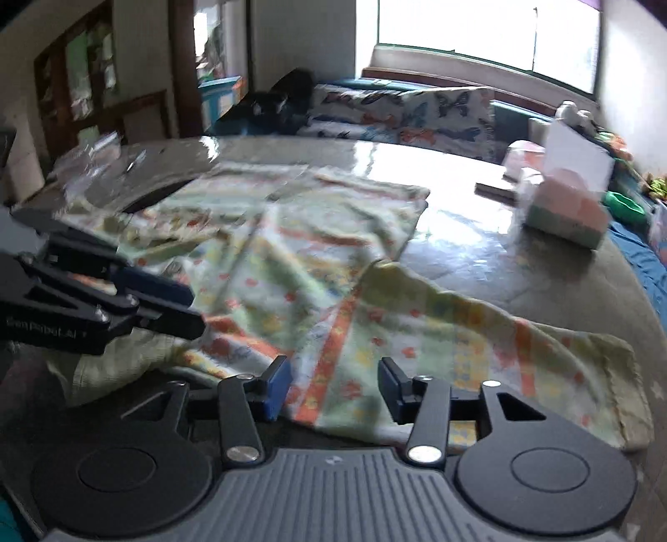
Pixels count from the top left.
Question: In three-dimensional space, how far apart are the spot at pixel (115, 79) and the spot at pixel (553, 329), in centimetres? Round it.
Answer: 377 centimetres

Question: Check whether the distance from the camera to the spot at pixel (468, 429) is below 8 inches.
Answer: Yes

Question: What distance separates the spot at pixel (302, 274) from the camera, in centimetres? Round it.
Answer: 24 centimetres

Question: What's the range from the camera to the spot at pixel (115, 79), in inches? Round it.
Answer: 81 inches

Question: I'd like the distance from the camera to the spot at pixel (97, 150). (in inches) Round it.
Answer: 19 inches

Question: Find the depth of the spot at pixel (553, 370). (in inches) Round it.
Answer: 7 inches

